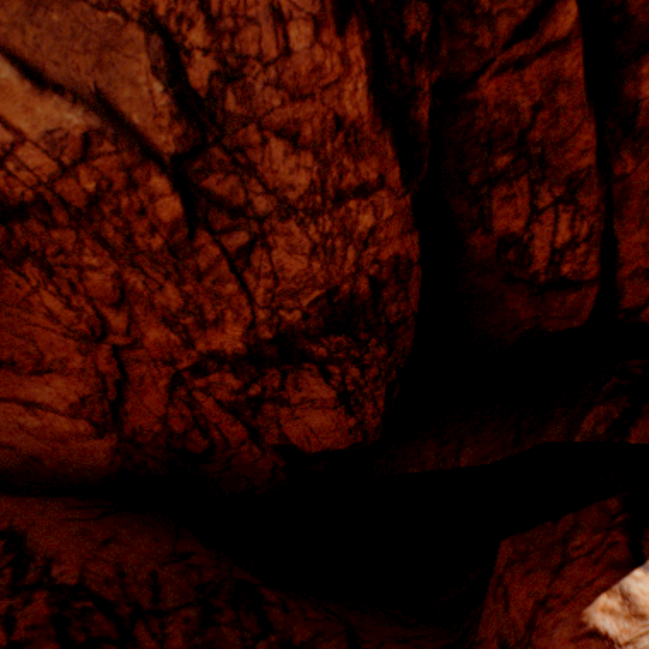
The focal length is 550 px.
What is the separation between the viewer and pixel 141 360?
25.4 ft

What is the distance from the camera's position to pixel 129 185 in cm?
658

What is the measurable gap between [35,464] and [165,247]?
478 cm

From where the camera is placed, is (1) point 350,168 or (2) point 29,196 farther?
(2) point 29,196

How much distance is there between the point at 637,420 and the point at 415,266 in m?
3.34

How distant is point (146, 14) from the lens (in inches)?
244

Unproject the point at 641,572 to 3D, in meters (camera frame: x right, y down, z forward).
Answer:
(2.52, 1.98, 3.87)

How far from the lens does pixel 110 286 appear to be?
7217 millimetres

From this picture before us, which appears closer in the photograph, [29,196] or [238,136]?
[238,136]

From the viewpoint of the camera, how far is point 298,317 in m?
7.05

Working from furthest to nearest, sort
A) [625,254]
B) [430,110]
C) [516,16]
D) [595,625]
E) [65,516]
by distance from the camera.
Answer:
[65,516], [625,254], [430,110], [516,16], [595,625]

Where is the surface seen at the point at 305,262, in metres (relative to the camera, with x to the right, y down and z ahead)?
(-0.17, -0.68, 6.56)

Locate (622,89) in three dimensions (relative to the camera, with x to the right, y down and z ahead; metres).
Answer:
(3.19, -2.48, 5.68)

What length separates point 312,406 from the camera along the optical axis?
7.76 meters

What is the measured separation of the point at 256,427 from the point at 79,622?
3149 mm

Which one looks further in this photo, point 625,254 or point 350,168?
point 625,254

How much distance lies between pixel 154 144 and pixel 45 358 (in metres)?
3.46

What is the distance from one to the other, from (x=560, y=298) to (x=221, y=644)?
5852 millimetres

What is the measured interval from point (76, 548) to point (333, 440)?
3.44m

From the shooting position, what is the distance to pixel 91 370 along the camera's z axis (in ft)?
26.2

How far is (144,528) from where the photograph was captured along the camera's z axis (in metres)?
8.00

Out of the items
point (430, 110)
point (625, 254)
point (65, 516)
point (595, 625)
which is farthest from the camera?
point (65, 516)

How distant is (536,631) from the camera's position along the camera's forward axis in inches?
155
